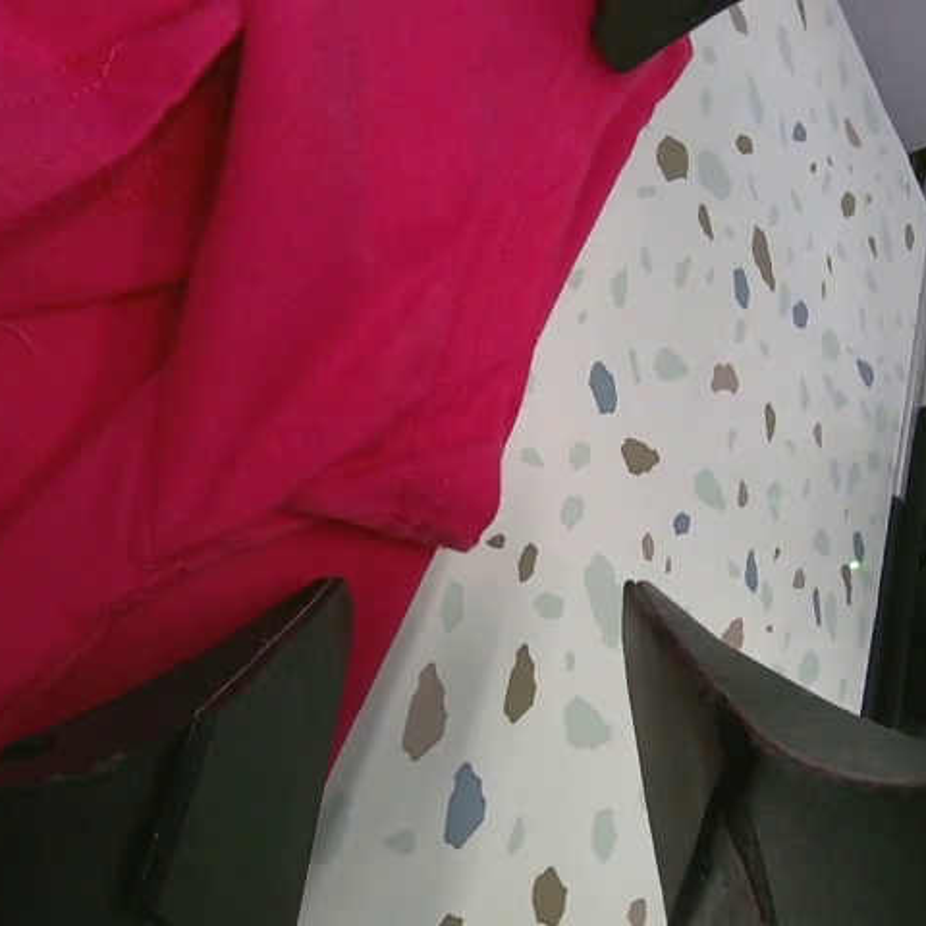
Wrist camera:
How far are the pincers' tips from the cloth at pixel column 228, row 290? Answer: 7.2 centimeters
